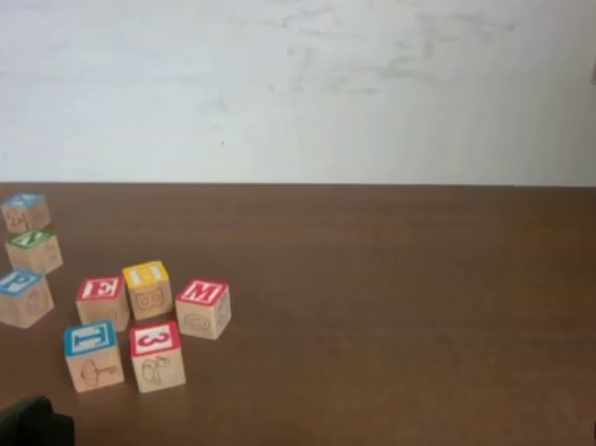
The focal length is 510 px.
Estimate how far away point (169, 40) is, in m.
0.55
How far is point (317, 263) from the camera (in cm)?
47.0
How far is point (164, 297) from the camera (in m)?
0.40
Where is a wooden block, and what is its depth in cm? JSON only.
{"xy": [202, 300], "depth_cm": 36.7}
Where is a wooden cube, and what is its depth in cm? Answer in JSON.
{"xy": [93, 360], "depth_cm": 32.3}
